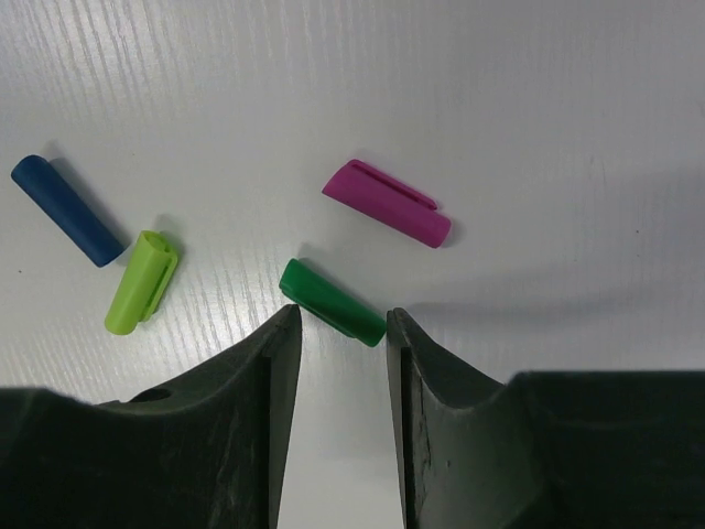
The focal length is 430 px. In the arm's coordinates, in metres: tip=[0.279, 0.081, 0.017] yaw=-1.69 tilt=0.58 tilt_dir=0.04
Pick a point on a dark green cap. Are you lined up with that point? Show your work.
Dark green cap: pixel (331, 301)
Spot straight below the gripper: (352, 307)
Gap right in the image ≈ -0.007 m
Gap up in the image ≈ 0.003 m
Image right, in the arm's axes = (cos(yaw), sin(yaw)) = (cos(-1.69), sin(-1.69)) = (-0.119, -0.993)
Image up, in the arm's axes = (-sin(yaw), cos(yaw)) = (0.993, -0.119)
Move = gap right · image right + gap up · image up = -0.007 · (-0.119, -0.993) + 0.003 · (0.993, -0.119) = (0.004, 0.007) m
New position = tip + move = (0.279, 0.081) + (0.004, 0.007) = (0.283, 0.088) m
Length of the move = √(0.004² + 0.007²) = 0.008 m
Lined up (within 0.02 m)? 0.008 < 0.02, so yes
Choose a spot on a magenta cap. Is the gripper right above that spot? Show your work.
Magenta cap: pixel (386, 204)
Spot straight below the gripper: (352, 307)
Gap right in the image ≈ 0.011 m
Gap up in the image ≈ 0.038 m
Image right, in the arm's axes = (cos(yaw), sin(yaw)) = (cos(-1.69), sin(-1.69)) = (-0.119, -0.993)
Image up, in the arm's axes = (-sin(yaw), cos(yaw)) = (0.993, -0.119)
Move = gap right · image right + gap up · image up = 0.011 · (-0.119, -0.993) + 0.038 · (0.993, -0.119) = (0.036, -0.015) m
New position = tip + move = (0.279, 0.081) + (0.036, -0.015) = (0.315, 0.066) m
Length of the move = √(0.036² + (-0.015)²) = 0.039 m
Lined up (within 0.02 m)? 0.039 ≥ 0.02, so no
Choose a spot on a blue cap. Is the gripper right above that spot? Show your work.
Blue cap: pixel (66, 209)
Spot straight below the gripper: (352, 307)
Gap right in the image ≈ -0.099 m
Gap up in the image ≈ 0.034 m
Image right, in the arm's axes = (cos(yaw), sin(yaw)) = (cos(-1.69), sin(-1.69)) = (-0.119, -0.993)
Image up, in the arm's axes = (-sin(yaw), cos(yaw)) = (0.993, -0.119)
Move = gap right · image right + gap up · image up = -0.099 · (-0.119, -0.993) + 0.034 · (0.993, -0.119) = (0.046, 0.094) m
New position = tip + move = (0.279, 0.081) + (0.046, 0.094) = (0.325, 0.175) m
Length of the move = √(0.046² + 0.094²) = 0.105 m
Lined up (within 0.02 m)? 0.105 ≥ 0.02, so no
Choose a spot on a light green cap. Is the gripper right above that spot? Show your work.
Light green cap: pixel (141, 281)
Spot straight below the gripper: (352, 307)
Gap right in the image ≈ -0.075 m
Gap up in the image ≈ 0.008 m
Image right, in the arm's axes = (cos(yaw), sin(yaw)) = (cos(-1.69), sin(-1.69)) = (-0.119, -0.993)
Image up, in the arm's axes = (-sin(yaw), cos(yaw)) = (0.993, -0.119)
Move = gap right · image right + gap up · image up = -0.075 · (-0.119, -0.993) + 0.008 · (0.993, -0.119) = (0.017, 0.074) m
New position = tip + move = (0.279, 0.081) + (0.017, 0.074) = (0.296, 0.155) m
Length of the move = √(0.017² + 0.074²) = 0.076 m
Lined up (within 0.02 m)? 0.076 ≥ 0.02, so no
